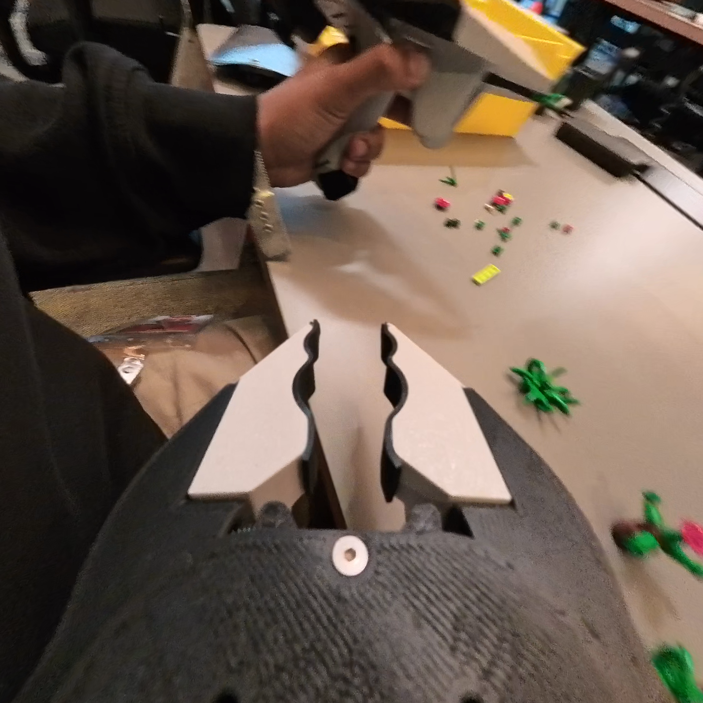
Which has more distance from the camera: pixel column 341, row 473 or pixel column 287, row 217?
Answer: Pixel column 287, row 217
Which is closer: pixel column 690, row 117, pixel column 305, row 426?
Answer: Pixel column 305, row 426
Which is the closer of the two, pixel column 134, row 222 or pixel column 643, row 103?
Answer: Pixel column 134, row 222
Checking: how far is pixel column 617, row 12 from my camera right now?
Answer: 56.6 inches
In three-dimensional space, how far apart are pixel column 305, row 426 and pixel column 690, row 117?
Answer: 97.4 inches
